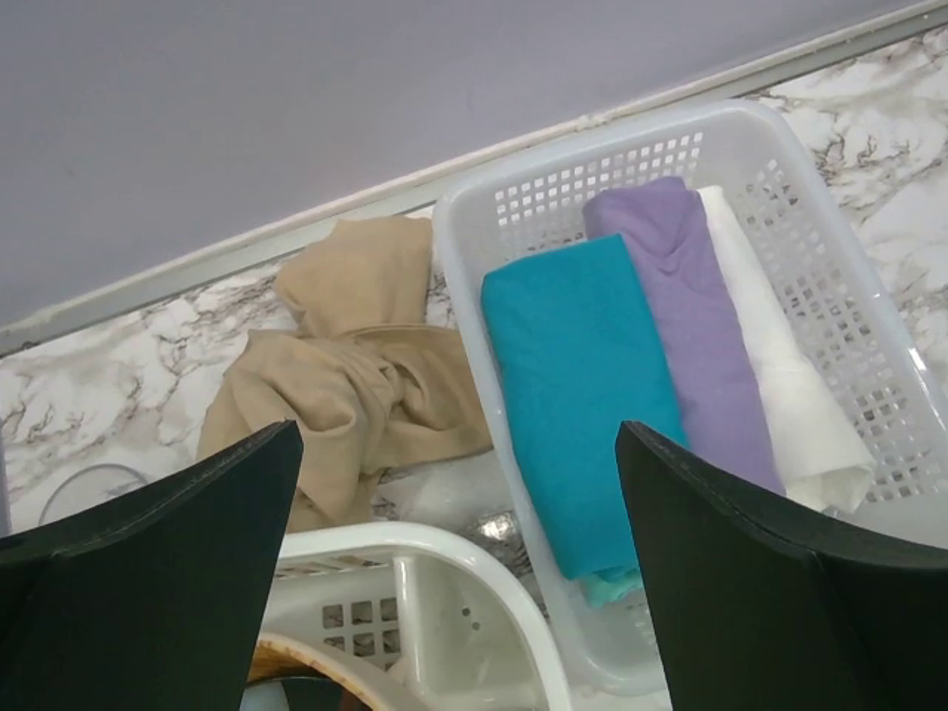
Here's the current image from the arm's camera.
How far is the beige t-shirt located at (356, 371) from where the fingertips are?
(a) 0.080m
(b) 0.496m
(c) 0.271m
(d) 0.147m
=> (c) 0.271m
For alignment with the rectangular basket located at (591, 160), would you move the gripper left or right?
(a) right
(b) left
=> (a) right
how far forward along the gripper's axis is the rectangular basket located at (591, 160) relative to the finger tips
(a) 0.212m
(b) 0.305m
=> (b) 0.305m
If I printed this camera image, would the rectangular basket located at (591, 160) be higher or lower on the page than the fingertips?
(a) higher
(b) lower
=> (a) higher
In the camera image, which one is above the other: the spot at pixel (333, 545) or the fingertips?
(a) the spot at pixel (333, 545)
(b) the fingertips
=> (b) the fingertips
